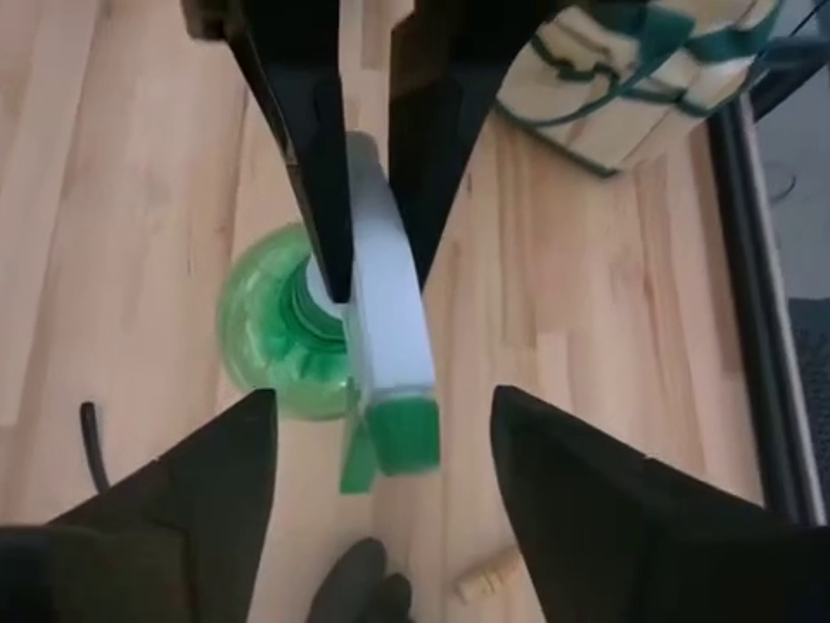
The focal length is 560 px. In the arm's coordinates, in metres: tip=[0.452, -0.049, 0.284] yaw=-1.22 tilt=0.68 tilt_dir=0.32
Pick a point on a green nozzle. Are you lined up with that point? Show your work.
Green nozzle: at (402, 431)
Where the gripper would land if lowered vertically: (386, 411)
Error right in the picture ≈ 0.003 m
Error up in the picture ≈ -0.003 m
Picture right, in the arm's axes = (cos(yaw), sin(yaw)) = (cos(-1.22), sin(-1.22)) = (0.344, -0.939)
Picture up, in the arm's axes = (-sin(yaw), cos(yaw)) = (0.939, 0.344)
Move = error right × picture right + error up × picture up = 0.003 × (0.344, -0.939) + (-0.003) × (0.939, 0.344) = (-0.002, -0.004) m
Target = tip + move = (0.452, -0.049) + (-0.002, -0.004) = (0.450, -0.053) m
Length of the move = √((-0.002)² + (-0.004)²) = 0.004 m
Lined up (within 0.02 m)? 0.004 < 0.02, so yes
